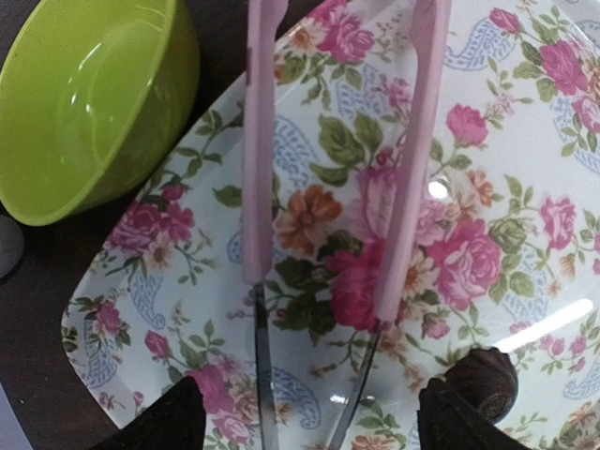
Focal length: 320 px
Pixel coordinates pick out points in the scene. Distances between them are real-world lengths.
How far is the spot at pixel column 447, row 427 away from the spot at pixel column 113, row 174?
approximately 12.2 centimeters
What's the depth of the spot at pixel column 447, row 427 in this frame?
approximately 7.1 centimeters
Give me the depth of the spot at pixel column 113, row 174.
approximately 8.2 centimeters
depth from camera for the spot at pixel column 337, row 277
approximately 10.8 centimeters
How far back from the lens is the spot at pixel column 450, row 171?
approximately 9.9 centimeters
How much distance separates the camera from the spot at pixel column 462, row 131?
approximately 9.7 centimeters
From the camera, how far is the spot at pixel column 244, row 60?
approximately 11.8 centimeters
